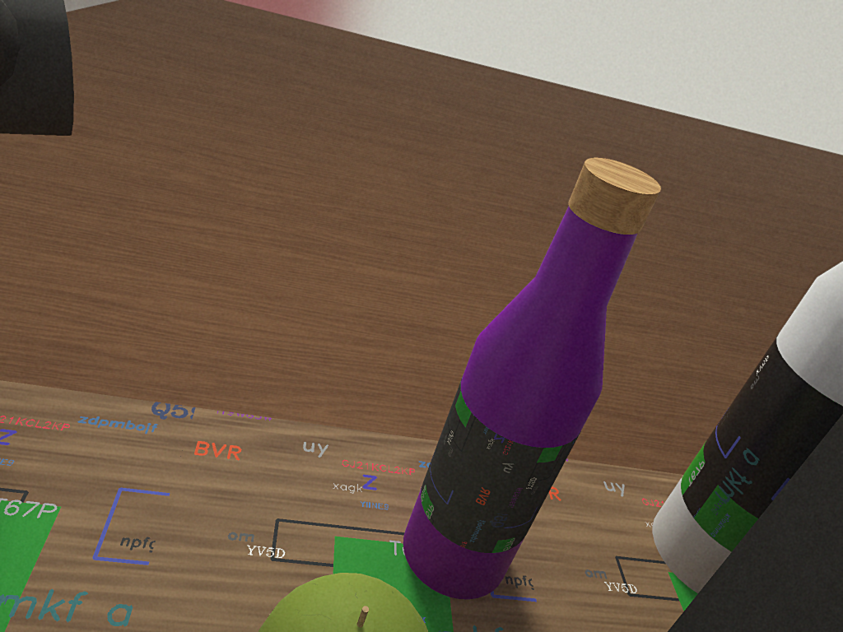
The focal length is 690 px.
(1) Can you tell how much farther the camera is from the surface at (x=616, y=526) than from the surface at (x=14, y=536)?
(a) 10.4cm
(b) 14.7cm
Solution: (a)
(2) How far is the bottle @ (x=526, y=392) from me, looking through this camera?
(a) 60.5cm
(b) 28.6cm
Solution: (b)
(3) What is the depth value of the surface at (x=96, y=74)?
(a) 267.5cm
(b) 134.7cm
Solution: (a)
(4) Quick one: the surface at (x=811, y=578) nearer the lens than the surface at (x=325, y=592)?
(a) No
(b) Yes
Solution: (b)
(5) Find the depth of the surface at (x=11, y=564).
(a) 15.2cm
(b) 66.6cm
(c) 139.4cm
(d) 31.8cm
Solution: (d)
(6) what is distance between the bottle @ (x=526, y=392) and the surface at (x=616, y=526)
(a) 10.1cm
(b) 19.4cm
Solution: (b)
